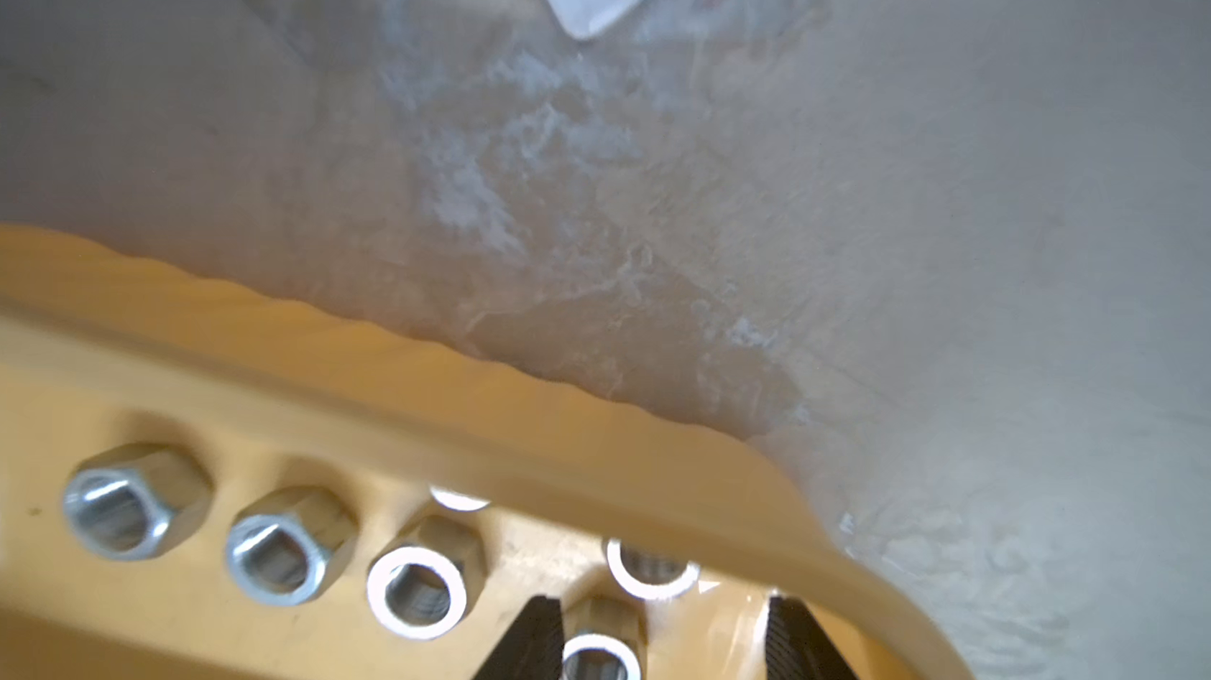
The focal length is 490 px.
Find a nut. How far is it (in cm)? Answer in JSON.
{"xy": [135, 503], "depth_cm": 12.3}
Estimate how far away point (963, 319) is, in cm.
11.9
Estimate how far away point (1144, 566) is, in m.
0.134
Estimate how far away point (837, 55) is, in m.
0.107
